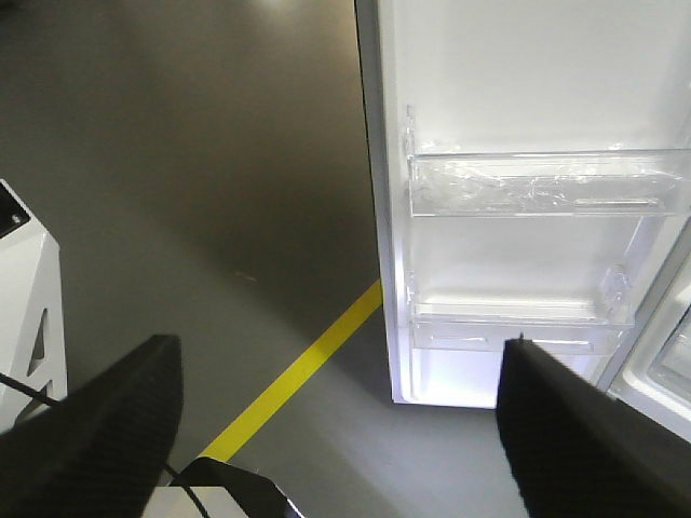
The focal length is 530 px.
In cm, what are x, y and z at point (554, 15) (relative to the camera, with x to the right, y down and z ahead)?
(18.0, -19.5, 45.6)

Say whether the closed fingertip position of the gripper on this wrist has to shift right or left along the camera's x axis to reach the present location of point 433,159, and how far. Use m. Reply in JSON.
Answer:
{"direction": "right", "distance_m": 0.087}

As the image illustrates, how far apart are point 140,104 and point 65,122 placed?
0.304 m

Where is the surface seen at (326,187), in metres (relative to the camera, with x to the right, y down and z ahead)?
(-0.051, -0.173, 1.631)

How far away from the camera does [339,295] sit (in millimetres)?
1353

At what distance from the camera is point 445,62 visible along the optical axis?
49.3 centimetres

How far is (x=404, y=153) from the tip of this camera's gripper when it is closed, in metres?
0.438

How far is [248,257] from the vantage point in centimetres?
148.9

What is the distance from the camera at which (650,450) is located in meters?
0.076

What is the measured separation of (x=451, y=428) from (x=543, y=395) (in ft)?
3.550

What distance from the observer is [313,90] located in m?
2.009

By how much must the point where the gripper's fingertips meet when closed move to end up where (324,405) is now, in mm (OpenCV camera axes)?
(-41, 325, 1046)

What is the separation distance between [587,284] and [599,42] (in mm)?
364

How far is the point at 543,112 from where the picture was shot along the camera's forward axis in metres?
0.530

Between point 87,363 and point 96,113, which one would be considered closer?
point 87,363

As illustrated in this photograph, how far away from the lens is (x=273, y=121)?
1.915 metres

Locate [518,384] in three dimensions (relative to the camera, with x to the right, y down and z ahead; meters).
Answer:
(0.033, 0.026, 0.099)

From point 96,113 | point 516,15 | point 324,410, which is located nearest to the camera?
point 516,15

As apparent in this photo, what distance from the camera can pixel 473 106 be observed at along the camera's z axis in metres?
0.529

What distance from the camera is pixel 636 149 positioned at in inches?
21.17

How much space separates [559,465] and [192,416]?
1.175 meters

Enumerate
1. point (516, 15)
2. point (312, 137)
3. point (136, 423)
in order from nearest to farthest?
point (136, 423)
point (516, 15)
point (312, 137)

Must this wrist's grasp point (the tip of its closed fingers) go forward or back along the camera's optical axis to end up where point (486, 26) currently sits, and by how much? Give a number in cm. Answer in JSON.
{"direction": "forward", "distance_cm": 34.6}

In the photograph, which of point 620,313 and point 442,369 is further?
point 442,369

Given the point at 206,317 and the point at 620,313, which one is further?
the point at 206,317

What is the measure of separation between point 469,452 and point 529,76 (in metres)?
0.804

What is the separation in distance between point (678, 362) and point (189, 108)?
181.9cm
